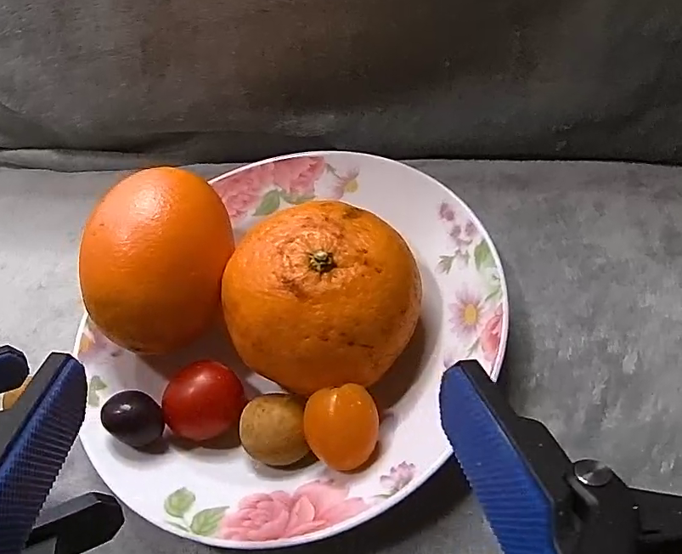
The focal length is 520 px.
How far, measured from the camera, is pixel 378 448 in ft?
0.57

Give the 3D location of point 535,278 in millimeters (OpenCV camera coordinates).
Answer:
(86, 2, 220)

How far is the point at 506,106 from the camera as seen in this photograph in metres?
0.24

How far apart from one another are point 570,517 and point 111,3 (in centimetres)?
28.0

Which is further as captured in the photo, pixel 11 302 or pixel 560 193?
pixel 11 302

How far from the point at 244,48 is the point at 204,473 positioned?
196 millimetres

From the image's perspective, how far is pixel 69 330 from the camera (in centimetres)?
25.8

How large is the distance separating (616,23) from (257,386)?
0.22 meters

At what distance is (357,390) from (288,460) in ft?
0.13

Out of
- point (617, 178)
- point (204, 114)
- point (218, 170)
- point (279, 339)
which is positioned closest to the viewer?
point (279, 339)

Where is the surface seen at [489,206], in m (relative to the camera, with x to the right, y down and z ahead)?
(0.074, -0.033, 0.250)

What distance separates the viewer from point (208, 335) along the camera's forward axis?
23.1 centimetres

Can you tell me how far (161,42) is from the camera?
241mm

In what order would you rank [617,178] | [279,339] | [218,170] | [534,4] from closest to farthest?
1. [279,339]
2. [534,4]
3. [617,178]
4. [218,170]

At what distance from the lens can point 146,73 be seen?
0.26 meters

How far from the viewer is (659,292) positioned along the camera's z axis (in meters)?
0.20

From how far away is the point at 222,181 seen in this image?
25.7 cm

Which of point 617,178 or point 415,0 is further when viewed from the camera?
point 617,178

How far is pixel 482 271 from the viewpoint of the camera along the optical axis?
0.20 meters

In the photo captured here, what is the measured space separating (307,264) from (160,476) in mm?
97

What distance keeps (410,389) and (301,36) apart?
6.50 inches

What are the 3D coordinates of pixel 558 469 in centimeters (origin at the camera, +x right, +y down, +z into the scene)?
(3.9, 3.4, 8.2)

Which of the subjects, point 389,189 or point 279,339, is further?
point 389,189
